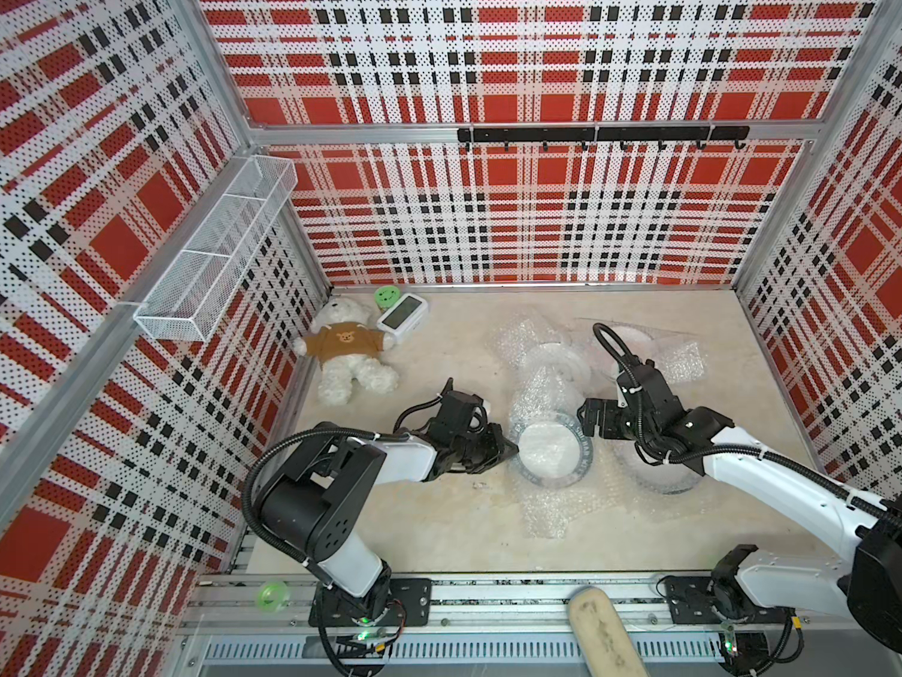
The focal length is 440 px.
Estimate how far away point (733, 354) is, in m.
1.08
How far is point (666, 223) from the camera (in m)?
1.14
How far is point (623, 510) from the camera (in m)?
0.85
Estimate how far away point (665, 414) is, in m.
0.64
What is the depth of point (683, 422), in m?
0.60
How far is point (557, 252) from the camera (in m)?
1.22
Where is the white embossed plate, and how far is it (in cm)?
(551, 375), 93.2 cm
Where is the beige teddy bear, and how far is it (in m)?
(342, 338), 1.015 m
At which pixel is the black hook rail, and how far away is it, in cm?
(736, 135), 89.5 cm
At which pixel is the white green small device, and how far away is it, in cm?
(405, 314), 111.3 cm
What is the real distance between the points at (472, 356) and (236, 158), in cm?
64.4
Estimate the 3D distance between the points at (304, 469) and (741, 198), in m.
1.08
